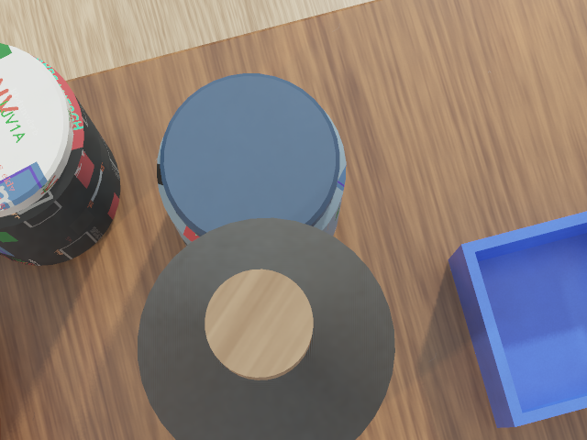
What is the distance between the camera and the point at (x=397, y=149)? Give it in m. Digits only.
0.659
Camera distance of the bottle located at (x=266, y=336)? Give it in m. Digits only.
0.330
Estimate depth: the jar located at (x=250, y=157). Give it in m. Digits only.
0.540
Tell me: the point at (x=515, y=361) or the point at (x=256, y=346), which is nearer the camera?
point at (x=256, y=346)
Has the point at (x=351, y=190) got more than 0.96 m of space between it and the camera?
no
Where along the depth axis is the point at (x=93, y=96), counting from the camera? Give it in m. Digits only.
0.665
